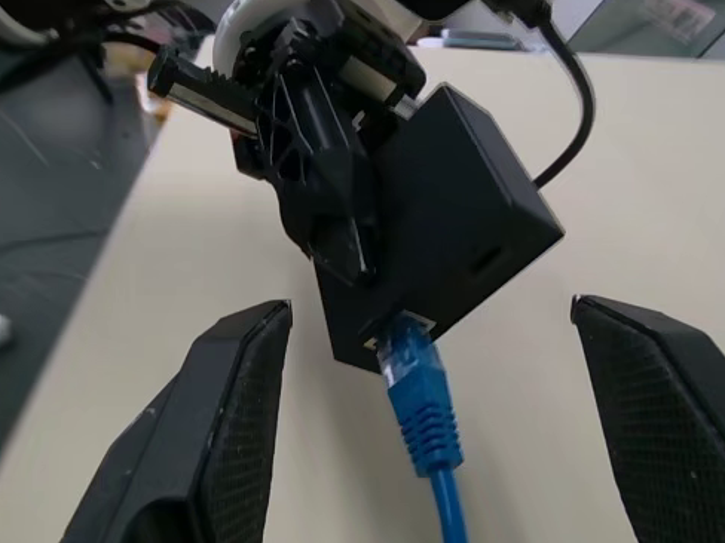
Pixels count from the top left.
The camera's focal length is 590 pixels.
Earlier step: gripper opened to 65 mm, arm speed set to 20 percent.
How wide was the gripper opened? 65 mm
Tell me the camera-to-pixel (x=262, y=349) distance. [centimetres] 8.0 centimeters.
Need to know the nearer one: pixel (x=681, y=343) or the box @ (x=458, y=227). Pixel (x=681, y=343).
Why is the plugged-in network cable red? The plugged-in network cable is blue, not red.
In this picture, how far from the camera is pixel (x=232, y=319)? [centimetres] 8.9 centimeters.
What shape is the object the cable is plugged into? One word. Box
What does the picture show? A black robotic gripper holds a black box with a blue network cable plugged into it above a pale tabletop, with two dark gripper fingers in the foreground.
